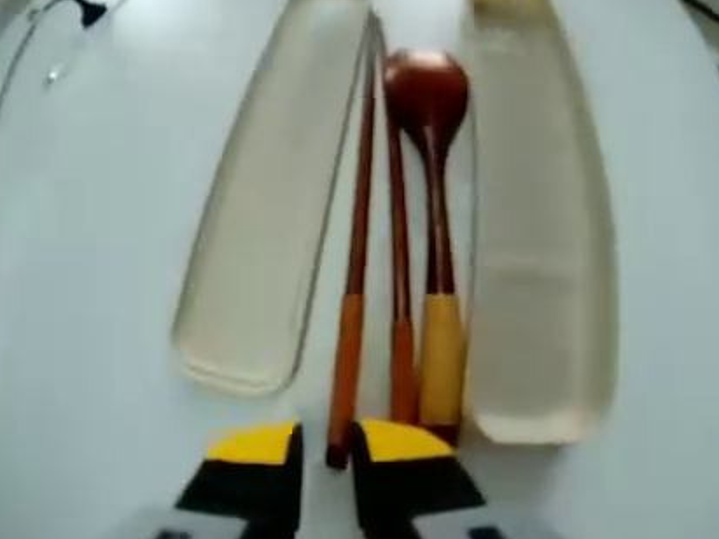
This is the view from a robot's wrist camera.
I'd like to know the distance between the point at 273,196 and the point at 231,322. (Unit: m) 0.057 meters
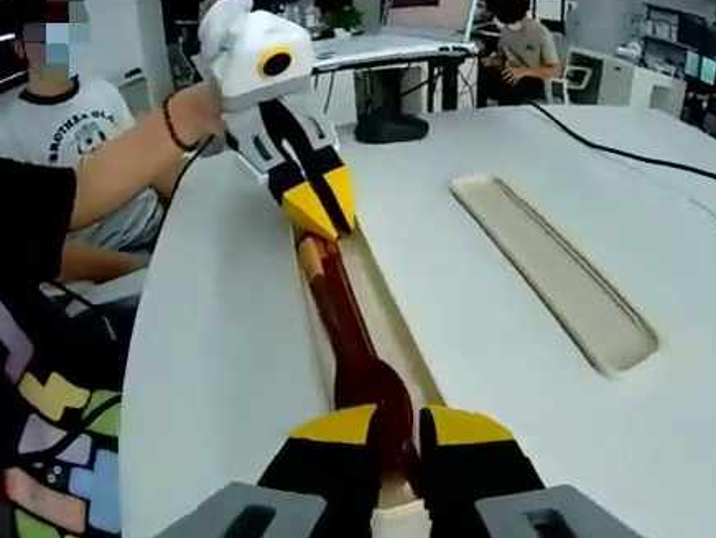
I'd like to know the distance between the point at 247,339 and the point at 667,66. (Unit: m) 4.246 meters
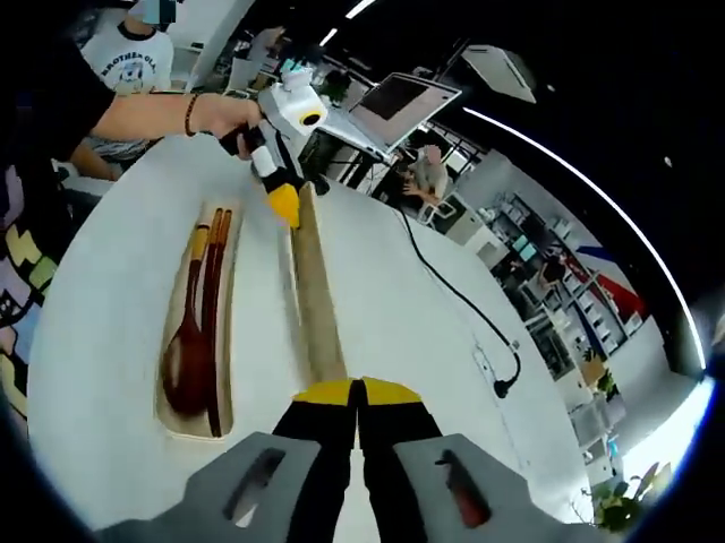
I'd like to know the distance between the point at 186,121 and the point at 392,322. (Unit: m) 0.378 meters
